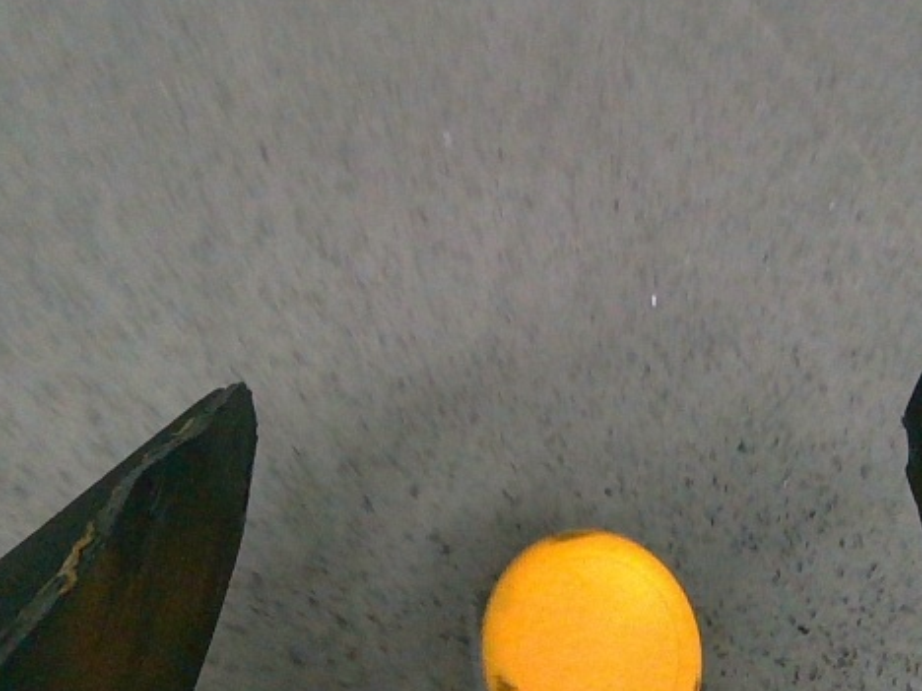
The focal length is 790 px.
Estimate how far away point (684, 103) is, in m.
0.307
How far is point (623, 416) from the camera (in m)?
0.228
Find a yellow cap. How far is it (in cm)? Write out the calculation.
Location: (586, 621)
Opposite edges: (485, 615), (692, 615)
Apparent size = 692 - 485 = 207 px
Real size ≈ 3.1 cm
Depth = focal length * real size / apparent size = 790 * 3.1 / 207 = 11.8 cm
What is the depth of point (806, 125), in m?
0.309
